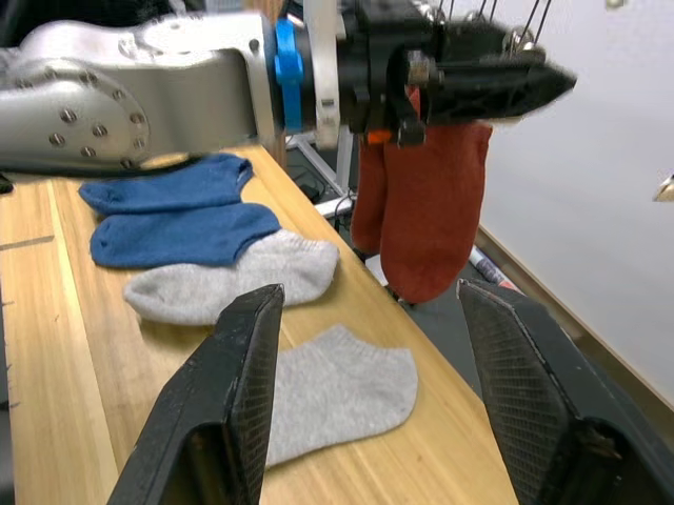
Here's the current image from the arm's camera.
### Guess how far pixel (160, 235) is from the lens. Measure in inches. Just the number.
16.0

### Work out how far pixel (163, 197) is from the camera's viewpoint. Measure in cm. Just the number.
44.5

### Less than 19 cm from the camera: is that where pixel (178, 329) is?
no

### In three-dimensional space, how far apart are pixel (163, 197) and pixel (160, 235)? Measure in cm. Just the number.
5.8

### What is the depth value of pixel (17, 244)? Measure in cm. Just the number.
40.2

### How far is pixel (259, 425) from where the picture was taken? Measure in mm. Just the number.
73

